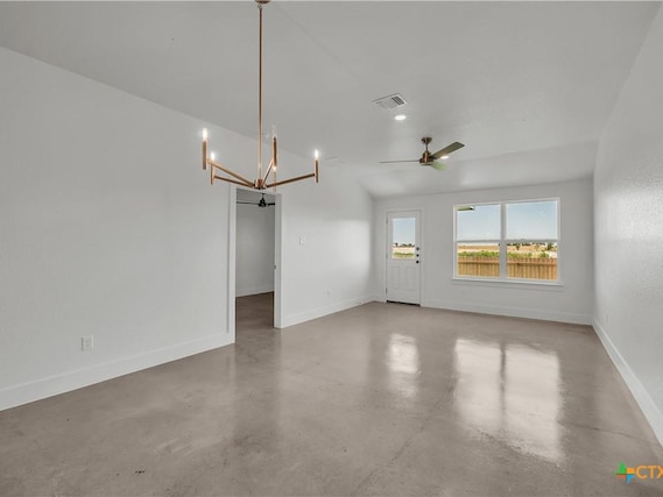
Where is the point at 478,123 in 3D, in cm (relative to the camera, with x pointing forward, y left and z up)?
(385, -178, 151)

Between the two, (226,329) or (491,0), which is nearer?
(491,0)

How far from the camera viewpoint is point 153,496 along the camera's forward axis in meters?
1.66

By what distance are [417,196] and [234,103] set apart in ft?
15.2

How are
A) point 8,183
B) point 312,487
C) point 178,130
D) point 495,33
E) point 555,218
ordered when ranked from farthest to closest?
point 555,218 > point 178,130 > point 8,183 > point 495,33 > point 312,487

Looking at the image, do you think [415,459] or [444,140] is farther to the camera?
[444,140]

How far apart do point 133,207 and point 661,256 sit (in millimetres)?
4372

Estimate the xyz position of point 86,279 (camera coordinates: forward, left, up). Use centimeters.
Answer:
(303, 223, -29)

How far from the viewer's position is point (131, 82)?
3.07 meters

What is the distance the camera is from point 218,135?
412cm

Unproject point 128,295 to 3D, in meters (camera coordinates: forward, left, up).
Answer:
(3.31, 2.03, -0.47)

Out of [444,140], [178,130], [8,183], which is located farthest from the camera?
[444,140]

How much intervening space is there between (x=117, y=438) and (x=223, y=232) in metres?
2.50

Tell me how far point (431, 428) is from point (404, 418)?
21 cm

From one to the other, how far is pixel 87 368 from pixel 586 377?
474 centimetres

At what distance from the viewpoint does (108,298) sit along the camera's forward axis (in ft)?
10.4

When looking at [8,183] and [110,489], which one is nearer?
[110,489]

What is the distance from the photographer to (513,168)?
17.3ft

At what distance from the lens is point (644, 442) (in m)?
2.05

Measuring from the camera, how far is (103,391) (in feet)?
9.48

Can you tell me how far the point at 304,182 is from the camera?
5.46m

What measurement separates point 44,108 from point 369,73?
277cm

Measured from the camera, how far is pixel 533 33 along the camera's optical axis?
2.21 metres
